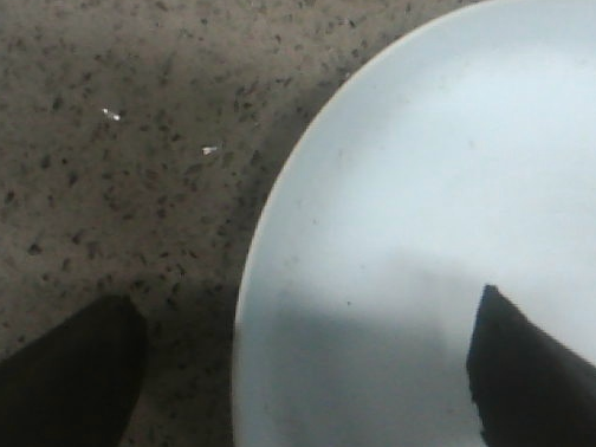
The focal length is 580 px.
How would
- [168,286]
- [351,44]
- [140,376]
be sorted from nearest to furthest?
[140,376] → [168,286] → [351,44]

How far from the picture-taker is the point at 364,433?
5.55 inches

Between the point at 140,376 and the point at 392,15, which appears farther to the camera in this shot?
the point at 392,15

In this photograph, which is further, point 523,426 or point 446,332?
point 446,332

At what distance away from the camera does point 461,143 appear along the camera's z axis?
0.155 metres

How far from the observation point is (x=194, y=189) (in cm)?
14.6

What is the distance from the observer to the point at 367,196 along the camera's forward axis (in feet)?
0.474

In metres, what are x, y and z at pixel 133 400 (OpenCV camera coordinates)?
(-0.032, 0.034, 0.115)

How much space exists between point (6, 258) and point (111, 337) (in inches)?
1.90

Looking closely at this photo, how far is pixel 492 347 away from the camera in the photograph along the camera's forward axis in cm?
10.4

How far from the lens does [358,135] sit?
0.141 meters

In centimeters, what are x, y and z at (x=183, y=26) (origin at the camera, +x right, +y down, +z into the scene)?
(-3.0, -5.2, 15.2)

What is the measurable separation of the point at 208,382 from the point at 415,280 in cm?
5.8

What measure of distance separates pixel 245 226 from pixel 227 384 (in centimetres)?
3.8

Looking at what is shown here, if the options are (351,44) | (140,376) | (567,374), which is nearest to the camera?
(567,374)

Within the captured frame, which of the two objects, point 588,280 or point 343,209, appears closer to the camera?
point 343,209

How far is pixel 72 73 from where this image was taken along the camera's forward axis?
0.145m

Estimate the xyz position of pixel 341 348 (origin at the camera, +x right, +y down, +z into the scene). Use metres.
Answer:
(0.011, 0.030, 0.142)

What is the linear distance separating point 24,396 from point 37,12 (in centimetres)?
10.4

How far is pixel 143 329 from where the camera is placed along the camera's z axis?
122 mm

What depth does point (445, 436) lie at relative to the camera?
14.8cm

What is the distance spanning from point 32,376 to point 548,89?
5.60 inches

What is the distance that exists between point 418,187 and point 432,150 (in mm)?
10
